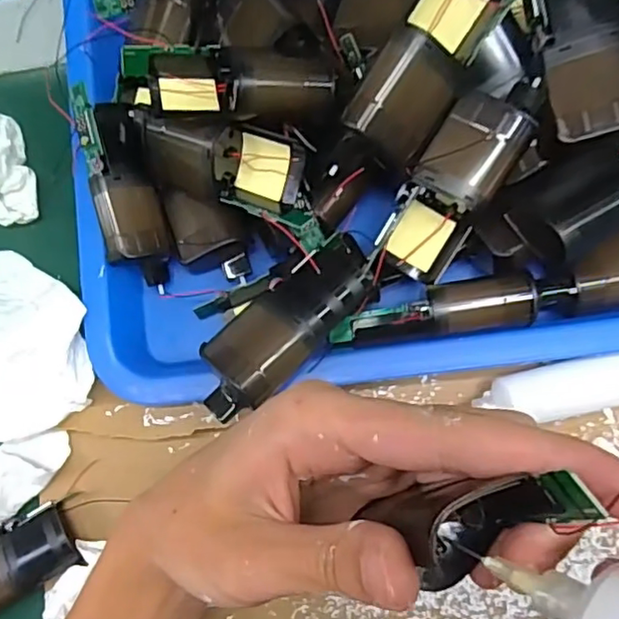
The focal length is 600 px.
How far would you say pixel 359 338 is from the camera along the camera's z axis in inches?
11.12

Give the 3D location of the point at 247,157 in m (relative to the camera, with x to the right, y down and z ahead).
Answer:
(-0.031, -0.069, 0.289)

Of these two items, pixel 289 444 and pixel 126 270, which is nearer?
pixel 289 444

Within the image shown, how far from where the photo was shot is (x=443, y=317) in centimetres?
27.5

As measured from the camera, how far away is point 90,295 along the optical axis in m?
0.292

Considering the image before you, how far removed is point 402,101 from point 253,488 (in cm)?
17.2

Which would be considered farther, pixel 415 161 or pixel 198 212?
pixel 198 212

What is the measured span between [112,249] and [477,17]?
18.6cm

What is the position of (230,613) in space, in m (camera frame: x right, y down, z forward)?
(-0.039, 0.153, 0.283)

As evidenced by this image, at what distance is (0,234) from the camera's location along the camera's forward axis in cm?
32.7

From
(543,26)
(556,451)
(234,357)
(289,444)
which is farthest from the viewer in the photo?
(543,26)

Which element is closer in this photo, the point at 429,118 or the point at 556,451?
the point at 556,451

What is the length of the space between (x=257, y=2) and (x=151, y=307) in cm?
15.2

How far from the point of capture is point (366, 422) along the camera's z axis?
0.535ft

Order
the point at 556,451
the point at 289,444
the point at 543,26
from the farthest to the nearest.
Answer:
the point at 543,26, the point at 289,444, the point at 556,451

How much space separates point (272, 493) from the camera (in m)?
0.177

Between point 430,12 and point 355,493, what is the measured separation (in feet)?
0.647

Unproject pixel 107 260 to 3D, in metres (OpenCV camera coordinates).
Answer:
(-0.102, -0.025, 0.296)

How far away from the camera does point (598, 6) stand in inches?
11.49

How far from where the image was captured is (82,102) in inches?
11.39

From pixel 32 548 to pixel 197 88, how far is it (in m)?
0.234

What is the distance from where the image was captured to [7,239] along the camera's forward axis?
328mm

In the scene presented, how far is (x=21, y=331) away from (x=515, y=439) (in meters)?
0.241
